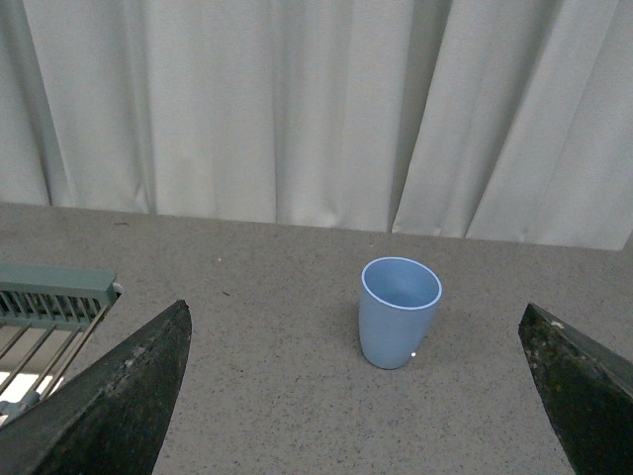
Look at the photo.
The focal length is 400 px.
The physical width of the blue cup comes out to 7.1cm.
The length of the blue cup is about 11.7cm.
Of the blue cup and the slatted grey-green rack, the shallower in depth is the blue cup.
